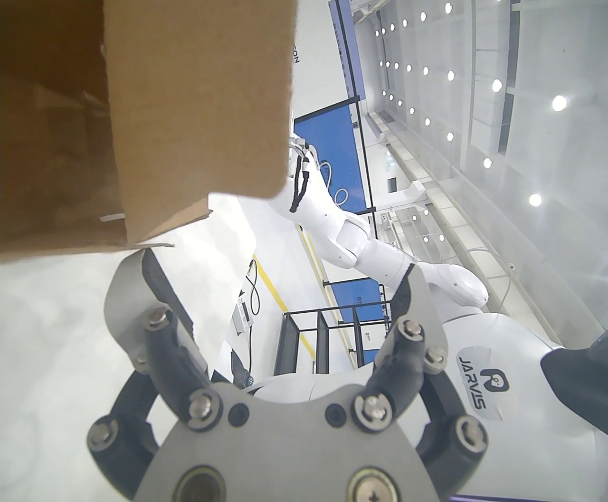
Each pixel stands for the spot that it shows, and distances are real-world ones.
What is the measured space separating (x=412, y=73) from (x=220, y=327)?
7107mm

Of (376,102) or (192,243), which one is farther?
(376,102)

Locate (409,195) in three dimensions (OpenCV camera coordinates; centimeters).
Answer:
(288.4, -144.4, 542.9)

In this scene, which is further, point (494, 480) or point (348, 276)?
point (348, 276)

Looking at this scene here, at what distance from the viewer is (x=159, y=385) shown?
0.06 metres

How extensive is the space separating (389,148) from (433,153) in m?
1.11

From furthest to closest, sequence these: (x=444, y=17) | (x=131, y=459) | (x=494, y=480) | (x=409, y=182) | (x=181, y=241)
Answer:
(x=409, y=182) → (x=444, y=17) → (x=181, y=241) → (x=494, y=480) → (x=131, y=459)

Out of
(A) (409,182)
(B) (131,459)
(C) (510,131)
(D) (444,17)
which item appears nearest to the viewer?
(B) (131,459)

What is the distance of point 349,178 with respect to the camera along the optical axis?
115.05 inches

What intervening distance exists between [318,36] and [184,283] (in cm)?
277.5

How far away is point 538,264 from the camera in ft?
10.82

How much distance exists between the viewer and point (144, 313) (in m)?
0.08

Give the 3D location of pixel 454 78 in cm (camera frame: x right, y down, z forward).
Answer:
(310.0, -332.1, 399.8)

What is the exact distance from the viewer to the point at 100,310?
0.905 ft

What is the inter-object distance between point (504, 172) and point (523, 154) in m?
0.47

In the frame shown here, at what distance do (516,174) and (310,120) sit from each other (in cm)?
346.8

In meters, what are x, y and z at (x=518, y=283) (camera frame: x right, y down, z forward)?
(3.962, 0.488, 3.716)

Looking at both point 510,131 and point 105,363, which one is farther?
point 510,131

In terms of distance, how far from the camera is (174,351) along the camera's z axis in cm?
7.0

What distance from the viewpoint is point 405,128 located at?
5893mm

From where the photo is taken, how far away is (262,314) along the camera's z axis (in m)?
1.98

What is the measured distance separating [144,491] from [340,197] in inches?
128.49

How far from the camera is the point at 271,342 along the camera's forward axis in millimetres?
2018
